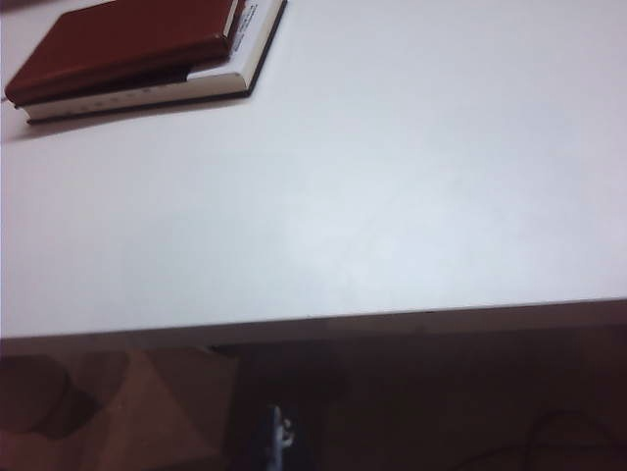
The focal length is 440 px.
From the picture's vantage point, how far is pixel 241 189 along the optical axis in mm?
310

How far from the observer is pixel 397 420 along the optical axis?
0.901m

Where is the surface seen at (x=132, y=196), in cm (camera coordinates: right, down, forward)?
(-13.9, -2.8, 33.4)

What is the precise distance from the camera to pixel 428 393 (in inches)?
36.10

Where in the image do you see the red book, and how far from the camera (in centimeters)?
(122, 39), 41.4 centimeters

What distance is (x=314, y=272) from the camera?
0.821 ft

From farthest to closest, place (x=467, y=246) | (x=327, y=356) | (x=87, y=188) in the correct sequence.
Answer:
(x=327, y=356), (x=87, y=188), (x=467, y=246)

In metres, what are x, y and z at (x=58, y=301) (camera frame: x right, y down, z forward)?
(-0.165, 0.043, 0.283)

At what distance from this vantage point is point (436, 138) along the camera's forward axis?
29.5 centimetres

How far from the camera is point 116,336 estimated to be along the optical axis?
261mm

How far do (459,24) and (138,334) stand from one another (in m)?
0.342

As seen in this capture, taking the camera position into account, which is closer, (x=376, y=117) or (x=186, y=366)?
(x=376, y=117)

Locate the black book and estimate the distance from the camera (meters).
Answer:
[147, 94], 0.402 meters

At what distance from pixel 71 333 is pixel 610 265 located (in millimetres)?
293

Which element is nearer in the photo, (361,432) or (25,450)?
(361,432)

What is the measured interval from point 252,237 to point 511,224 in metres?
0.150

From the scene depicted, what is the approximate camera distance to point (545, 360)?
0.903 m

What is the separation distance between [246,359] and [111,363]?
378 mm

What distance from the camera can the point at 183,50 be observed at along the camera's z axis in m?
0.382
